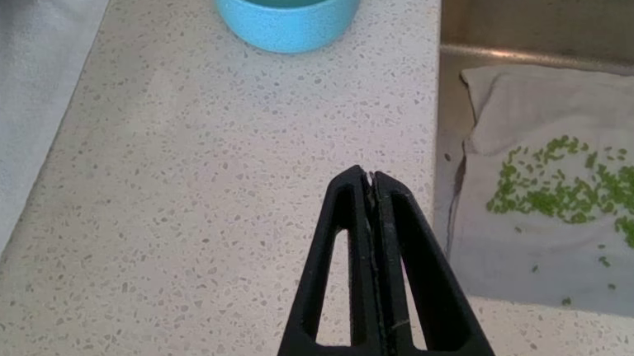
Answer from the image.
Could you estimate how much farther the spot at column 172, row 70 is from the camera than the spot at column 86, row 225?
0.058 m more distance.
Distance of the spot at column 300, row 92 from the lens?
Roughly 0.370 m from the viewpoint.
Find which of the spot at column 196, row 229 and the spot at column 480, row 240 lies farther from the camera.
The spot at column 480, row 240 lies farther out.
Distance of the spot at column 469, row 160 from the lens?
It's roughly 0.592 m from the lens.
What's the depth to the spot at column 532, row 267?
Estimated at 0.526 m.
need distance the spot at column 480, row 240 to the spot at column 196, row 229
Looks like 0.330 m.
